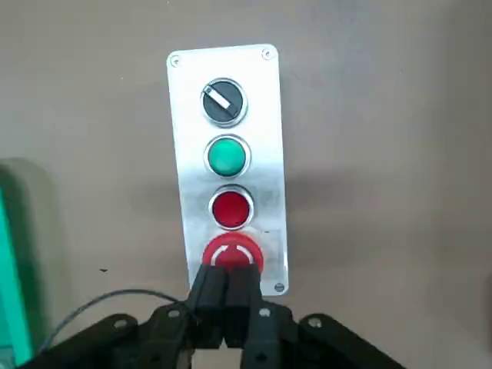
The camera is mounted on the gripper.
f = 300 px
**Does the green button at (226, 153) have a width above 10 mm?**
Yes

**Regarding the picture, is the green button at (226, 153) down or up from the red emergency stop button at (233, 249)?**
Up

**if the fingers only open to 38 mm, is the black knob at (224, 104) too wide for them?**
No

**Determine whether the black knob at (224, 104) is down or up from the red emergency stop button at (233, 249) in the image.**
Up

